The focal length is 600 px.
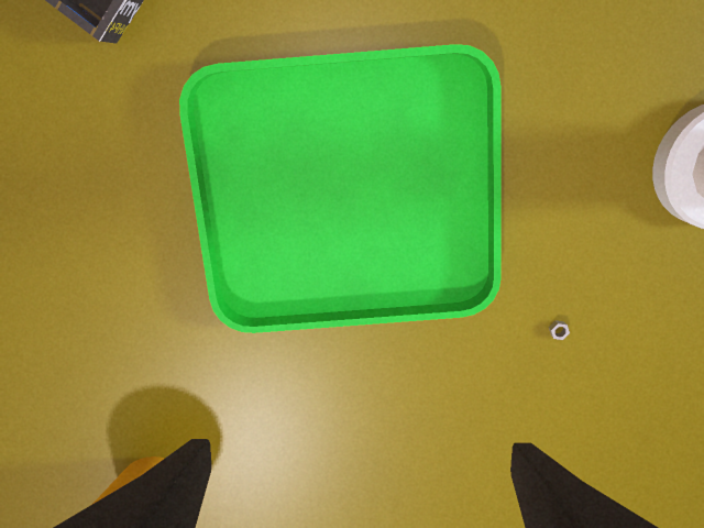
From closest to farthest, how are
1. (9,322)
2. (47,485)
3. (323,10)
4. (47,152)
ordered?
1. (323,10)
2. (47,152)
3. (9,322)
4. (47,485)

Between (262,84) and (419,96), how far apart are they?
109mm

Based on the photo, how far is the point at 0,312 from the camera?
460 millimetres

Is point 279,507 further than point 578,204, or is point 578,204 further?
point 279,507

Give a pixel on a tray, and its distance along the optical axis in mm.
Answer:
[347, 186], 430 mm

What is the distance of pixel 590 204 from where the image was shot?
0.439 metres

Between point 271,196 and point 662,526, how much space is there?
1.469 feet

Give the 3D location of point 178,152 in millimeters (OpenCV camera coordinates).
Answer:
(-123, -80, 424)

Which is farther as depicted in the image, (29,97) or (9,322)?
(9,322)

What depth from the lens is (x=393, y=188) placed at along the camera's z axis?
431mm

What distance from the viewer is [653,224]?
445 millimetres

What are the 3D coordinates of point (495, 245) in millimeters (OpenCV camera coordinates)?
(103, -13, 427)

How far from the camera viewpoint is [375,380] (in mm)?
481

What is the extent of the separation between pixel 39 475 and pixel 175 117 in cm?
32.8

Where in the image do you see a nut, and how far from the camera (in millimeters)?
[562, 332], 468 millimeters

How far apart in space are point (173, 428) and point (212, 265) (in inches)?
6.07

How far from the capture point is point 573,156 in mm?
429

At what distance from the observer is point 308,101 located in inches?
16.21

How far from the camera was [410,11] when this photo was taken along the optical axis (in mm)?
398
